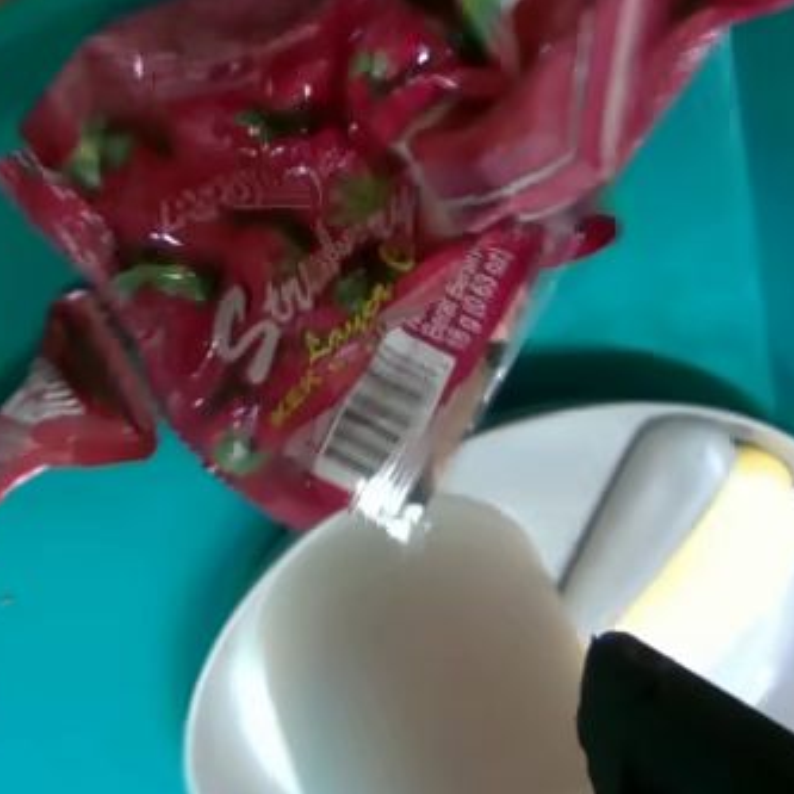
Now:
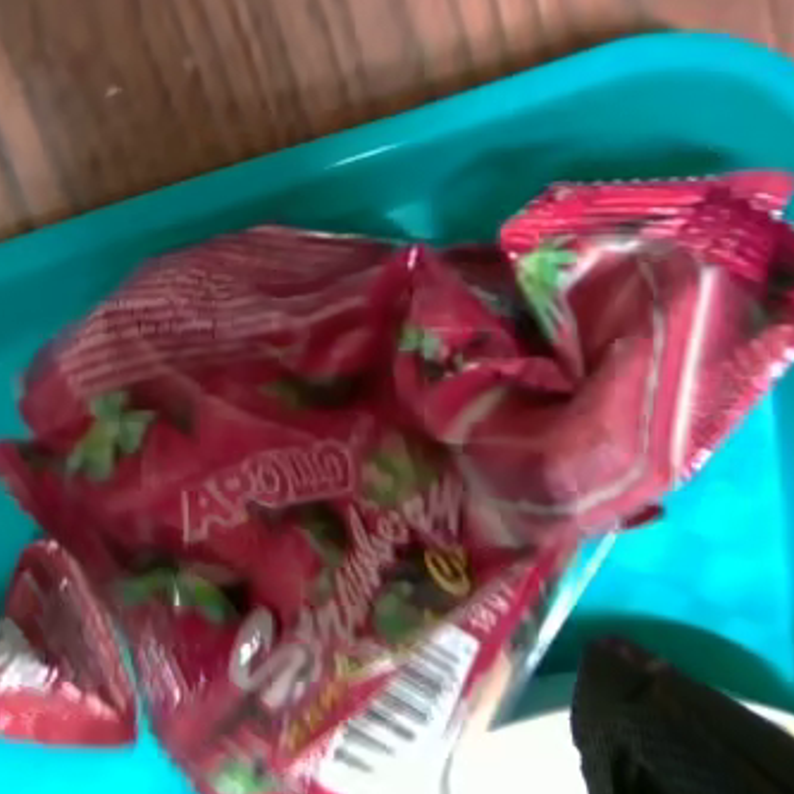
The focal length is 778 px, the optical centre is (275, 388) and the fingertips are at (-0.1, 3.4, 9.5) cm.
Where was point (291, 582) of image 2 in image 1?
[257, 263]
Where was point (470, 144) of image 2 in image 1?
out of view
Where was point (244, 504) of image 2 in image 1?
[216, 205]
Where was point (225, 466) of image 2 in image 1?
[200, 180]
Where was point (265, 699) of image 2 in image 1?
[249, 374]
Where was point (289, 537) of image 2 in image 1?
[255, 230]
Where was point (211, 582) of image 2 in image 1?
[190, 269]
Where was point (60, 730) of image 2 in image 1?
[96, 452]
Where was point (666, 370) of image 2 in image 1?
[595, 65]
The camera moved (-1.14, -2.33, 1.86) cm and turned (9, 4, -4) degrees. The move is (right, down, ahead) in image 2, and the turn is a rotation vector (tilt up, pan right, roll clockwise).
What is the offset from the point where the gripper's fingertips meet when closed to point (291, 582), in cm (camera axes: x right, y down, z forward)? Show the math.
Same point in image 1: (257, 263)
Lens distortion: small
Without the rotation = (257, 263) rotated by (-9, -4, 4) degrees = (207, 383)
Disparity in y = 383 - 582 = -199 px
Pixels from centre = 383 - 388 = -5 px
Depth = (focal length * move down - pixels from centre * move ahead) / disparity = (778 * (-2.33) - (-5) * 1.86) / (-199) = (-1812.74 - (-9.3)) / (-199) = -1803.44 / (-199) = 9.1 cm
Right of the camera = (x - centre x) * depth / focal length = (291 - 275) * 9.1 / 778 = 0.2 cm
Down from the camera = (y - centre y) * depth / focal length = (582 - 388) * 9.1 / 778 = 2.3 cm
From the fingertips = (right, down, depth) - fingertips = (0.2, 2.3, 9.1) - (-0.1, 3.4, 9.5) = (0.3, -1.1, -0.4) cm
Between the fingers? maybe
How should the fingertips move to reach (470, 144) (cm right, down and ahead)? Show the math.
Same point in image 1: out of view, so can't triangulate
Estimated depth ~ 11.9 cm
Right of the camera = (x - centre x) * depth / focal length = (470 - 275) * 11.9 / 778 = 3.0 cm
Down from the camera = (y - centre y) * depth / focal length = (144 - 388) * 11.9 / 778 = -3.7 cm
From the fingertips = (right, down, depth) - fingertips = (3.0, -3.7, 11.9) - (-0.1, 3.4, 9.5) = (3.1, -7.1, 2.4) cm
Between the fingers? no
